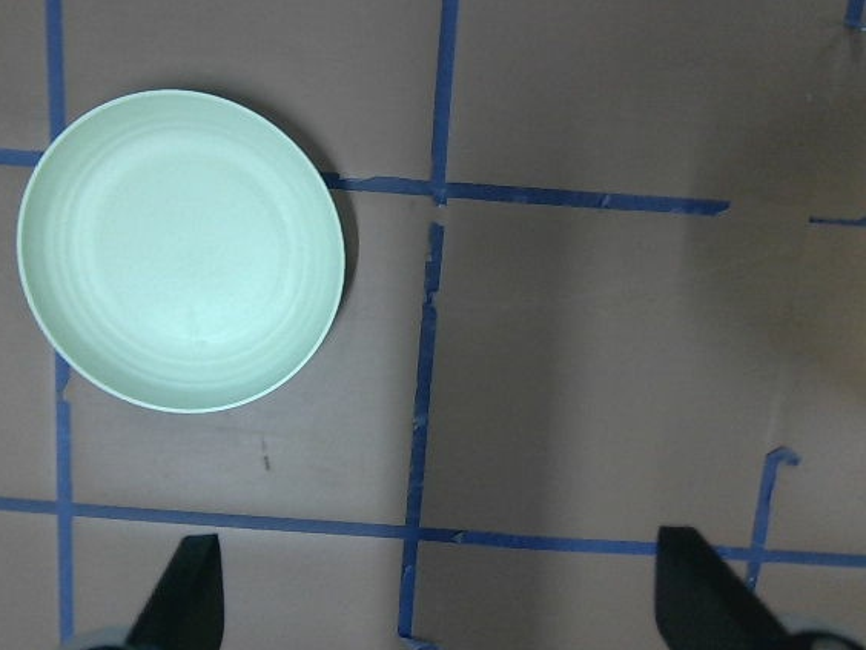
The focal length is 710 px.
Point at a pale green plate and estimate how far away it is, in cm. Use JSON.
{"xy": [181, 243], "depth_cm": 46.0}
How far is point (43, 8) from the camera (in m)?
0.438
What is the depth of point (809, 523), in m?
0.496
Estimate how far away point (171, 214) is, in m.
0.456
